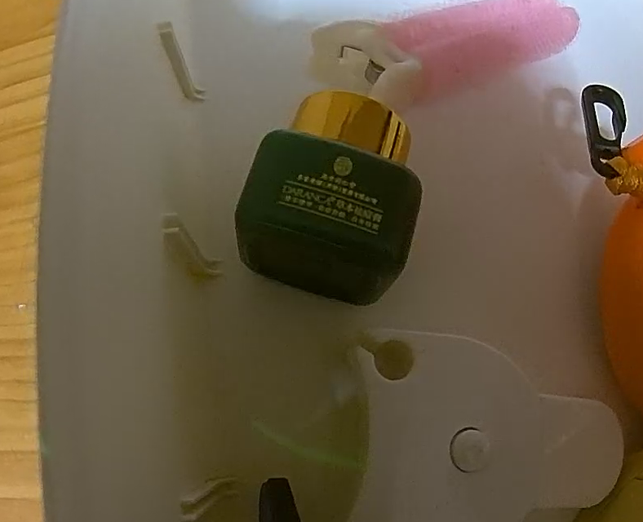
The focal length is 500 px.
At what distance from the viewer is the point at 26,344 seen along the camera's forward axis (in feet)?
0.710

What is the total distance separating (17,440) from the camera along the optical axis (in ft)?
0.657

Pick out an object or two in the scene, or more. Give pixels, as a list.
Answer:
- gold cap [354,123]
- flat white lid [458,442]
- pink roller [482,38]

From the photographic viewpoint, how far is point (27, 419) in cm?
20.4

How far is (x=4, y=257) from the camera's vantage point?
231 mm
